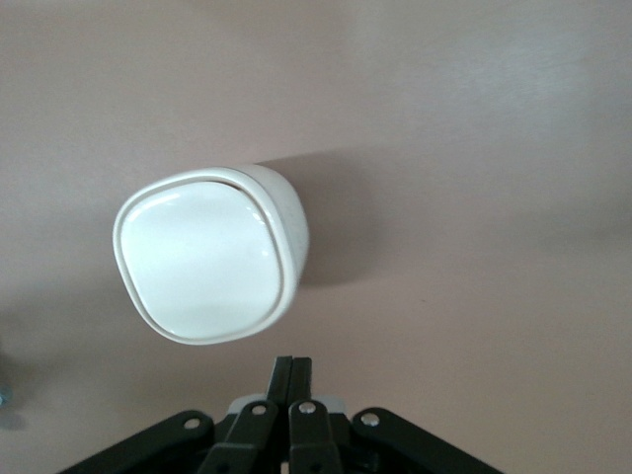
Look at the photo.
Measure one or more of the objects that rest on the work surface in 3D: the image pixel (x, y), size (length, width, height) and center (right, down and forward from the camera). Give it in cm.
1. white plastic container: [211, 255]; [12.7, 12.6, 13.9]; [-7.5, 0.2, 34.3] cm

